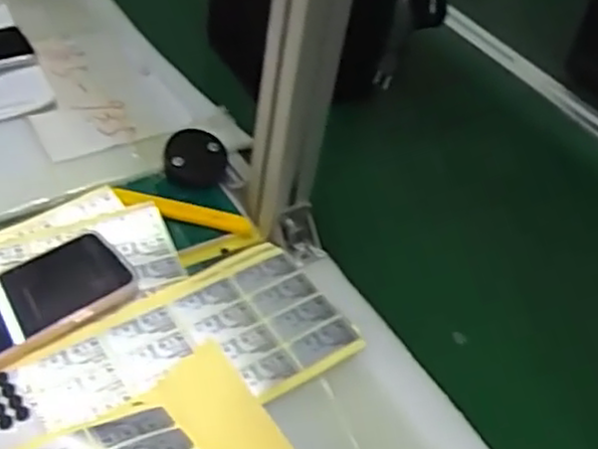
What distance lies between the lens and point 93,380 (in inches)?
19.86

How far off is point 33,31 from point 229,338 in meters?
0.465

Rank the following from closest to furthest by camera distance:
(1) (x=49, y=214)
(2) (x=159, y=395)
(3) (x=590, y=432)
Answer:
(2) (x=159, y=395)
(1) (x=49, y=214)
(3) (x=590, y=432)

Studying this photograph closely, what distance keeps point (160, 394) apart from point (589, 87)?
2.390 feet

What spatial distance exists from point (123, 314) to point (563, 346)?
0.534 m

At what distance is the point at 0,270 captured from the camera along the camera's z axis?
0.569 metres

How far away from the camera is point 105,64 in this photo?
2.537ft

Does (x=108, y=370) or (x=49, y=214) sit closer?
(x=108, y=370)

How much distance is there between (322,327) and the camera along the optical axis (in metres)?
0.559

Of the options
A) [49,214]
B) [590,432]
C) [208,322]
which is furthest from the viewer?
[590,432]

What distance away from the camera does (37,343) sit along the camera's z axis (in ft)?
1.681

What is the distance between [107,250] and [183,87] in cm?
24.2

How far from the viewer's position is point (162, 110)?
28.57 inches

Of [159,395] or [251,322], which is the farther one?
[251,322]

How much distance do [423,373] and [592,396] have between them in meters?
0.392

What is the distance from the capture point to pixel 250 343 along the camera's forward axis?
21.38 inches

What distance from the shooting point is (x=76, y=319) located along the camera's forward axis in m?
0.533

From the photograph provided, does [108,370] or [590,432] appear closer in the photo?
[108,370]

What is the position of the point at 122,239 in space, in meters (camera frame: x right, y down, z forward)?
(-0.148, 0.012, 0.601)

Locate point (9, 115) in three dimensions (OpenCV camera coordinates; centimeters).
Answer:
(-28.2, -10.6, 69.5)

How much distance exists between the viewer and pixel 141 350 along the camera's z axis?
0.525 metres

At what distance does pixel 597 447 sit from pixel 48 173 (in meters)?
0.673

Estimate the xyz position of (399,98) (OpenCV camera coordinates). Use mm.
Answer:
(114, -144, 829)
